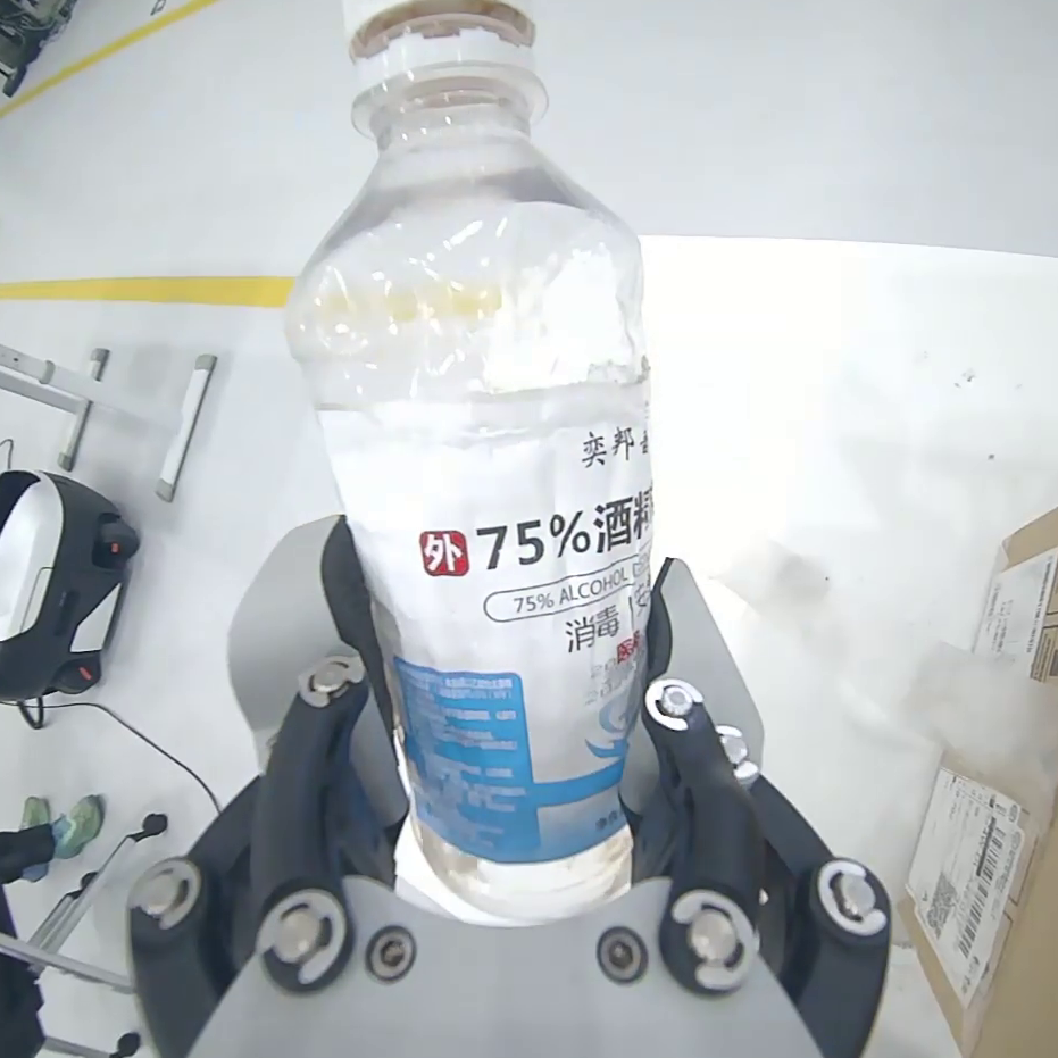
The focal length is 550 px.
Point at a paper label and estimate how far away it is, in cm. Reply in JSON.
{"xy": [499, 522], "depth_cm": 8.9}
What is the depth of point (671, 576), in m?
0.12
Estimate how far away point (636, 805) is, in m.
0.10
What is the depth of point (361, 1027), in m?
0.05
